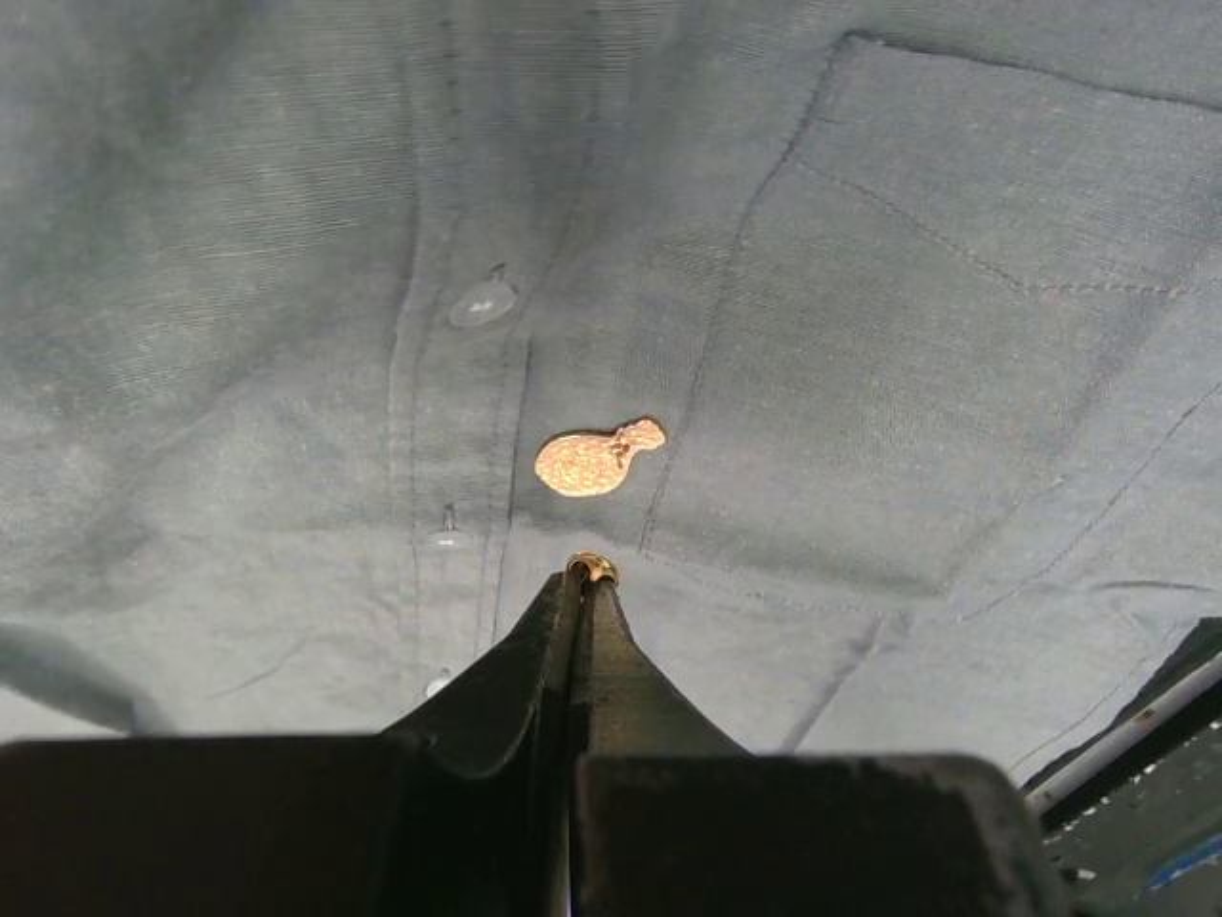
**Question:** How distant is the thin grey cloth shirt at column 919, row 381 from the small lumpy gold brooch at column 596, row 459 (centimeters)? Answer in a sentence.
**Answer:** Measured in 3D, the distance from the small lumpy gold brooch at column 596, row 459 to the thin grey cloth shirt at column 919, row 381 is 7.6 cm.

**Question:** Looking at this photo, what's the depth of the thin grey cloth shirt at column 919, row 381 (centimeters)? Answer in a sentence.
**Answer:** The thin grey cloth shirt at column 919, row 381 is at a depth of 16.1 cm.

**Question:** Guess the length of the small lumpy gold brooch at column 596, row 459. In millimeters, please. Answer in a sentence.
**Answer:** The real-world length of the small lumpy gold brooch at column 596, row 459 comes to approximately 32 mm.

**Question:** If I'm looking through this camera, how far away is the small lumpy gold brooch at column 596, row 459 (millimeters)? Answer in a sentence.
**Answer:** The estimated depth of the small lumpy gold brooch at column 596, row 459 from the camera is 183 mm.

